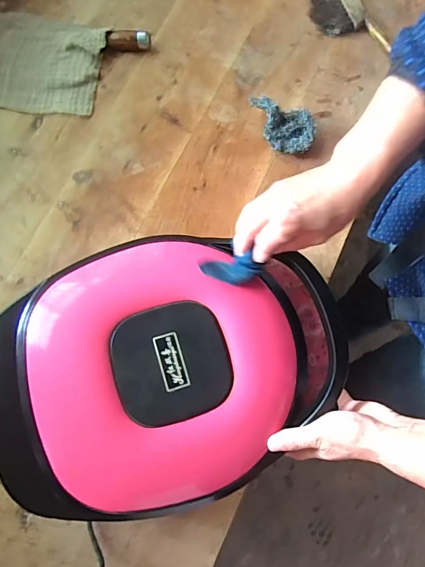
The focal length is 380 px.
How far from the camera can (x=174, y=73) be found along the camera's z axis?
71.2cm

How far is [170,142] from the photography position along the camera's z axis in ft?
2.201

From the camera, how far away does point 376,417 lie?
0.445 metres

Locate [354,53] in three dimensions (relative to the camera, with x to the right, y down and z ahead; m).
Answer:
(0.271, -0.437, 0.725)

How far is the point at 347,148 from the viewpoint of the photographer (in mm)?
403

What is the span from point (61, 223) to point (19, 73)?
0.309 metres

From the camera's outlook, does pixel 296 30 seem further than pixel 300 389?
Yes

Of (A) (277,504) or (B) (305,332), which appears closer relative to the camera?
(B) (305,332)

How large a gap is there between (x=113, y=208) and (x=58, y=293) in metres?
0.224

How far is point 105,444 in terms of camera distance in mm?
437

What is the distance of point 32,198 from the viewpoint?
0.641 meters

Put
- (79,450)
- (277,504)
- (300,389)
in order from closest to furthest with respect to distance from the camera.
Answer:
(79,450), (300,389), (277,504)

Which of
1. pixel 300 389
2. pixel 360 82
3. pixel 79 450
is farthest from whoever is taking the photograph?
pixel 360 82

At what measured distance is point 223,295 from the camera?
485 millimetres

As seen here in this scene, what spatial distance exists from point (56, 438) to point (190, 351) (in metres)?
0.175

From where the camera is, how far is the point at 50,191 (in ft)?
2.120

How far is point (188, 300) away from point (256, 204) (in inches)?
5.70

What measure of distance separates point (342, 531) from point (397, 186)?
109.9cm

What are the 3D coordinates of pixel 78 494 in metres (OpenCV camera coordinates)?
(-0.147, 0.231, 0.423)

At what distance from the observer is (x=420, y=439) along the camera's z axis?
1.270 ft

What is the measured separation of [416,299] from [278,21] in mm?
598

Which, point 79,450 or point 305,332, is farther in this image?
point 305,332

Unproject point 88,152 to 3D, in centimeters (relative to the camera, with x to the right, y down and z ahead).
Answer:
(-21.8, -23.0, 67.0)
